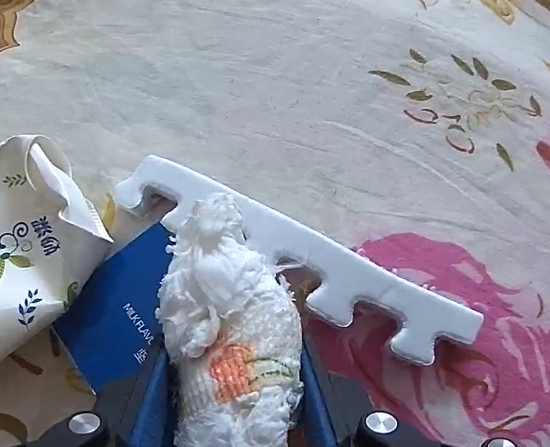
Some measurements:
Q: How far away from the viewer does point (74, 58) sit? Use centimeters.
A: Point (74, 58) sits about 19cm away.
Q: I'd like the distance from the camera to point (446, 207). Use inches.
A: I'd say 6in.
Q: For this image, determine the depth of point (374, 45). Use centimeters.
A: Looks like 19cm.
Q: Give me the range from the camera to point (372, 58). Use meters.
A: Close to 0.18m.
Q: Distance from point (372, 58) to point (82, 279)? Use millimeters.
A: roughly 159mm
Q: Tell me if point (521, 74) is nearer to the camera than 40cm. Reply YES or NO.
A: YES
